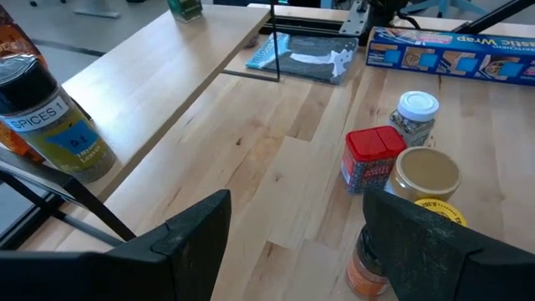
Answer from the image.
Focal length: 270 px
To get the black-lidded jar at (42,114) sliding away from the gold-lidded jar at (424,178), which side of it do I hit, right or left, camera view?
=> Right.
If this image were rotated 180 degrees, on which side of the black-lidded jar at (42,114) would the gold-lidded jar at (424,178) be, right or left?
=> Left.
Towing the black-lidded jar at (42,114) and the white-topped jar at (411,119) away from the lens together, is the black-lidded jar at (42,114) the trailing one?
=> Yes.
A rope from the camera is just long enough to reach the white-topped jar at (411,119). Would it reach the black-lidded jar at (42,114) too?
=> Yes.
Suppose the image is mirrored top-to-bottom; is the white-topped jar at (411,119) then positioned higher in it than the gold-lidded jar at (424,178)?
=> No.
